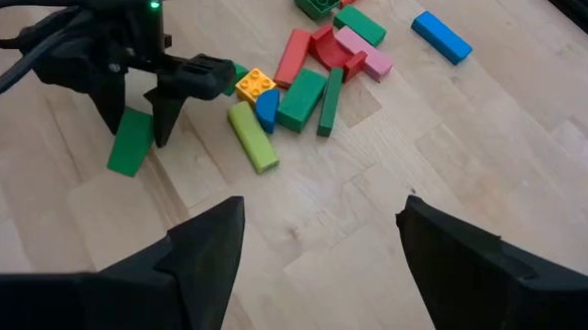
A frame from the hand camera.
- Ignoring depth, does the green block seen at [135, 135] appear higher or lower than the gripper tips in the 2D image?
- higher
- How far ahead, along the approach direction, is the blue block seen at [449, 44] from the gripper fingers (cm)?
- 31.2 centimeters
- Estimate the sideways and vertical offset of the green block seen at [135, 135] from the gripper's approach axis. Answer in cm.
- left by 17.2 centimeters, then down by 4.3 centimeters
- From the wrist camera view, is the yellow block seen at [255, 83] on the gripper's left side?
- yes
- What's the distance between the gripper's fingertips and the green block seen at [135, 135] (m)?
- 0.278 meters
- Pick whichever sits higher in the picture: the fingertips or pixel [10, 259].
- the fingertips
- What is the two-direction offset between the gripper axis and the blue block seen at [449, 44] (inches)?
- right by 6.8 inches, then up by 1.6 inches
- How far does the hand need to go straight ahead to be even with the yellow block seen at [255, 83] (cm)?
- 25.6 centimeters
